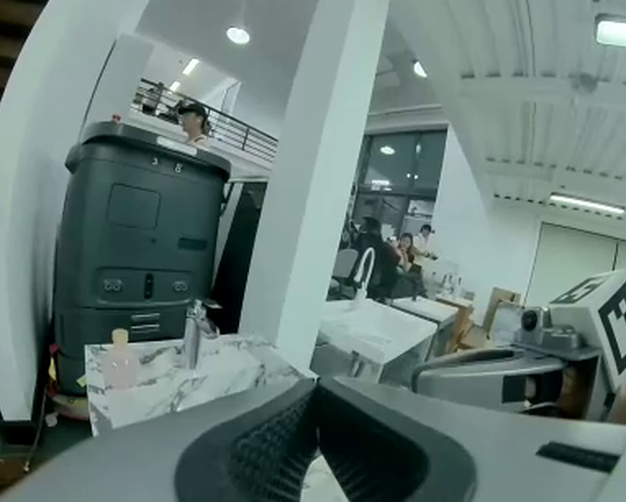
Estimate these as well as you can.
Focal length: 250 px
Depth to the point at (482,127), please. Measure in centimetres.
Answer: 250.3 cm
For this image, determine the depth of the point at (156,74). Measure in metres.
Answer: 4.214 m
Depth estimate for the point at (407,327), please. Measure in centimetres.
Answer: 122.4 cm
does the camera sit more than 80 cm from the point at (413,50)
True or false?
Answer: true
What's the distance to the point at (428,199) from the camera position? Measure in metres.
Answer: 5.459 m
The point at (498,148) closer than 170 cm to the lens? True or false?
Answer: false
